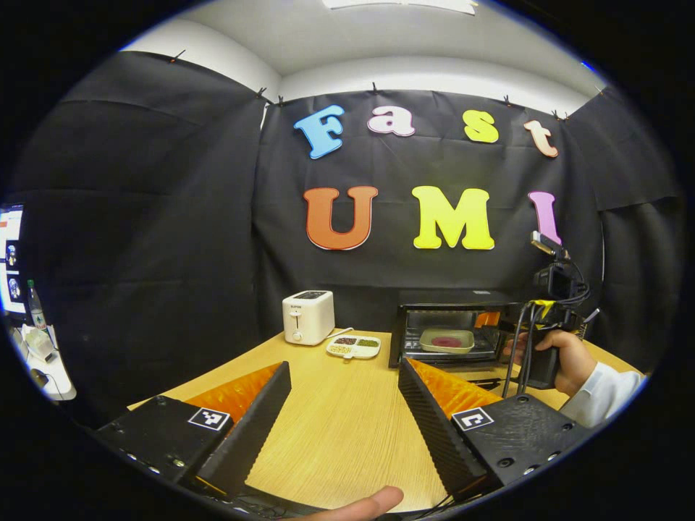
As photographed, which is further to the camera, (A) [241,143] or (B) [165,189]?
(A) [241,143]

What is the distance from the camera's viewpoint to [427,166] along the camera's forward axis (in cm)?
87.0

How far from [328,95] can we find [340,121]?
0.836 feet

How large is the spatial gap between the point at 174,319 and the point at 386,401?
0.745 m

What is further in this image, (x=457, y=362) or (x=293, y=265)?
(x=293, y=265)

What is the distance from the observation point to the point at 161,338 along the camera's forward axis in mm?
575

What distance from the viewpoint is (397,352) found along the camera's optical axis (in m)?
0.495

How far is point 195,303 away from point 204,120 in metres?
0.844

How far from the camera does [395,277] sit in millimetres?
853

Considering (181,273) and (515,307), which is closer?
(515,307)

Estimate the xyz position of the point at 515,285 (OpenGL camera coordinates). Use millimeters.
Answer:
(663, -108, -733)

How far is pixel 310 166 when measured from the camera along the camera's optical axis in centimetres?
94.3

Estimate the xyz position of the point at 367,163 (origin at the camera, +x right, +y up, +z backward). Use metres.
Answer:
(0.085, 0.469, -0.908)

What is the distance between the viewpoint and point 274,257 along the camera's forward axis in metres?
0.948

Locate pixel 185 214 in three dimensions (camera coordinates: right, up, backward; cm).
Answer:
(-58.2, 19.1, -67.2)

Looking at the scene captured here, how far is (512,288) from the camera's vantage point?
2.416 ft

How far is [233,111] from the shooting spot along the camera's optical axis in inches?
30.00

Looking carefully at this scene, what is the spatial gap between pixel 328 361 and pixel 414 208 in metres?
0.695

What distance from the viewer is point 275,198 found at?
93.6 cm

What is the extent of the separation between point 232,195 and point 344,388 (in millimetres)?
878

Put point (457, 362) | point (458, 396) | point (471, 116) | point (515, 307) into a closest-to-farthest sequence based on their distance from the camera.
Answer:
point (458, 396), point (515, 307), point (457, 362), point (471, 116)

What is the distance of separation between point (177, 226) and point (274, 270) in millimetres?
465

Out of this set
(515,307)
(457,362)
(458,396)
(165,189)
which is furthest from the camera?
(165,189)
